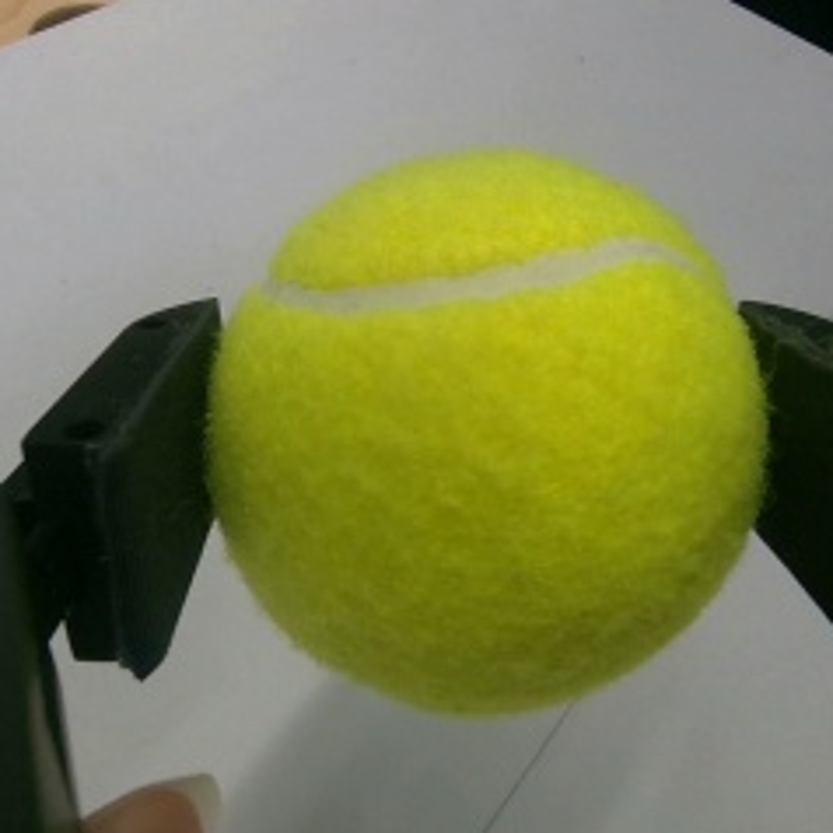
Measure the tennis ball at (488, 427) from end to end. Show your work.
True span ≈ 6.6 cm
Edges: (488, 152), (488, 712)
Span in pixels = 712 - 152 = 560 px
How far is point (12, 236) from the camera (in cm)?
23.5
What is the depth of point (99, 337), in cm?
22.0
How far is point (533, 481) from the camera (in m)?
0.075
